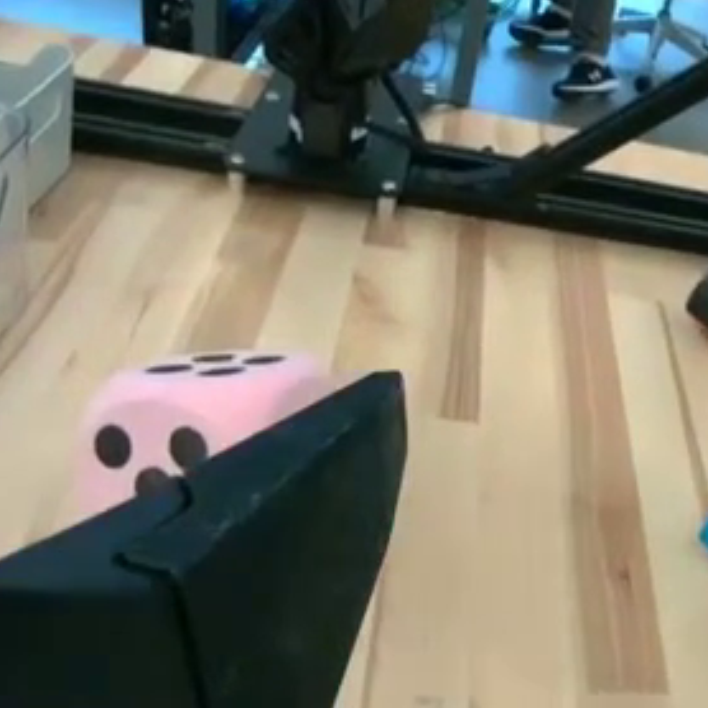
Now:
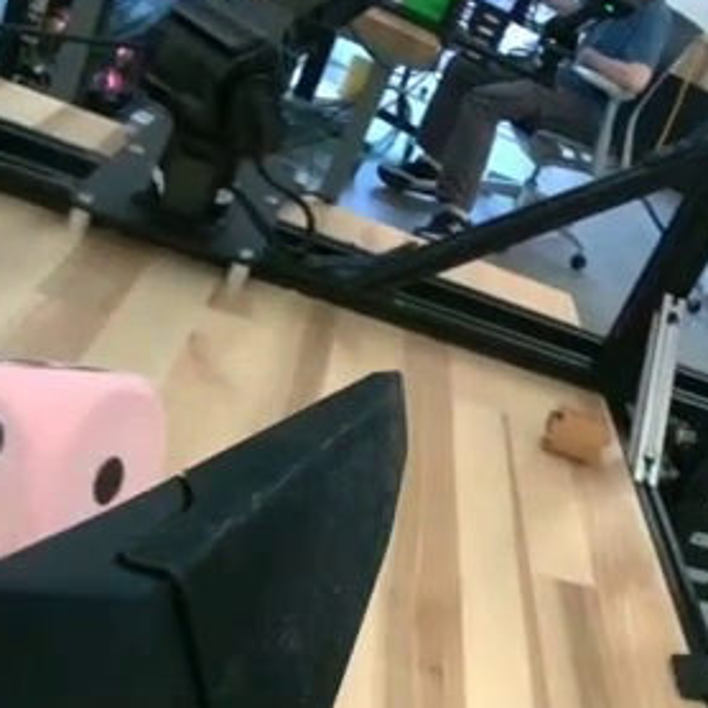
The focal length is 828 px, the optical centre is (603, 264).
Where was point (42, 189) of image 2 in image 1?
[200, 157]
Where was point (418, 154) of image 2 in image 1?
[546, 4]
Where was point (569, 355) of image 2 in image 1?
out of view
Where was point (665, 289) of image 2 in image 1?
out of view
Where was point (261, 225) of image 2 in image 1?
[397, 150]
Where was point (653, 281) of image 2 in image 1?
out of view
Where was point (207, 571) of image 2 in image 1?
on the gripper
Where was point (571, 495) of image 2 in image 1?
out of view
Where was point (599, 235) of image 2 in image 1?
out of view
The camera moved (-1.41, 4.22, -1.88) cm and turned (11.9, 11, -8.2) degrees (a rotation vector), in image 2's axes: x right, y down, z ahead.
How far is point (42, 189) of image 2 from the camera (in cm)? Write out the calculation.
Match in image 1: (200, 157)
Lens distortion: too large to triangulate
Depth ≈ 55.7 cm
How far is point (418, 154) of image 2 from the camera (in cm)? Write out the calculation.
Match in image 1: (546, 4)
Lens distortion: small
With the camera's turn undone = (546, 4) rotated by (-11.9, -11, 8.2) degrees = (414, 163)
Shift in y = 163 - 154 = 9 px, too small to triangulate
Depth ≈ 331.9 cm
